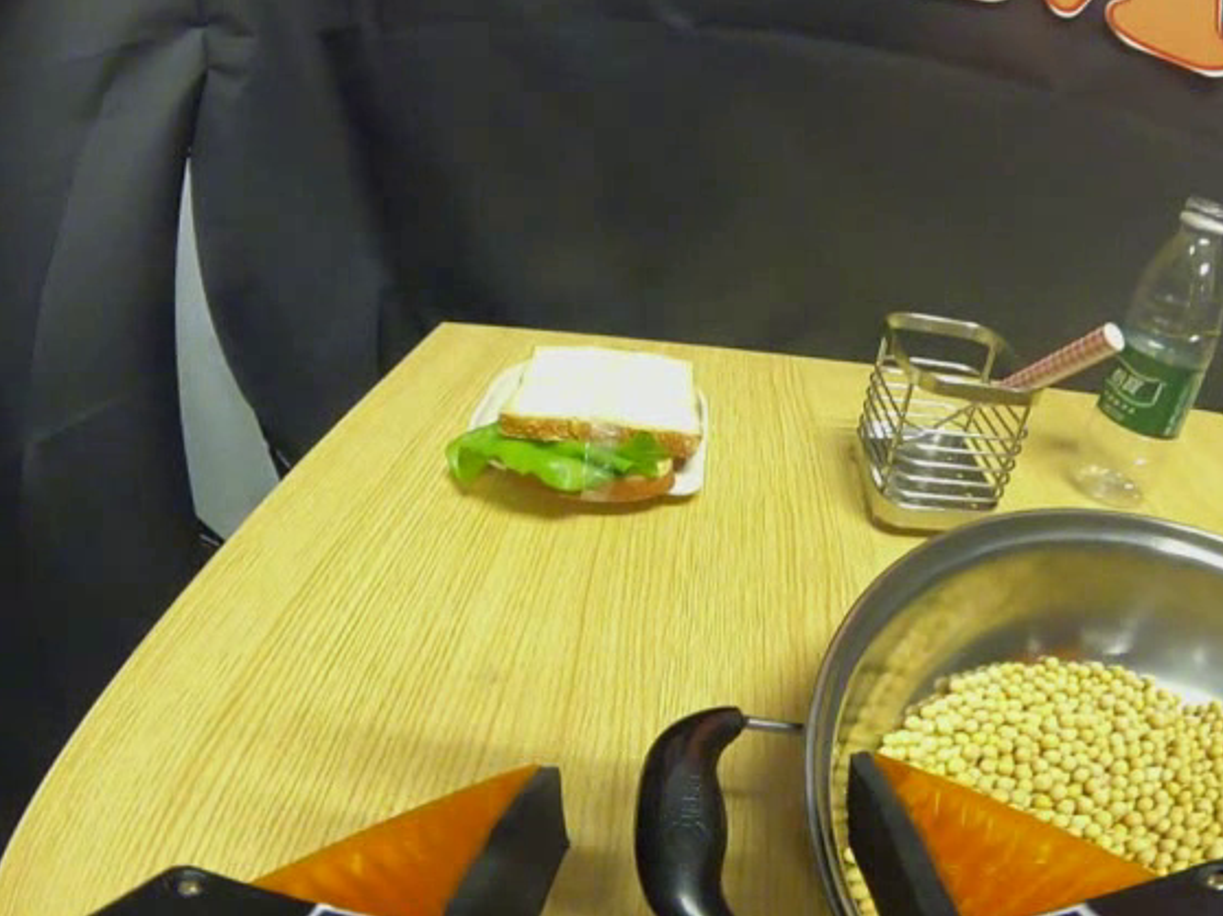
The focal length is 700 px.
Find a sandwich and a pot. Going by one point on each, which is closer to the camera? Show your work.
Sandwich: pixel (597, 421), depth ≈ 34.0 cm
Pot: pixel (1075, 581), depth ≈ 24.3 cm
Compare the depths: 24.3 < 34.0
Closer to the camera: pot
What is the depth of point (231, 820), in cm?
15.7
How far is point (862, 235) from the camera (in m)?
0.600
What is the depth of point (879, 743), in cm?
20.9
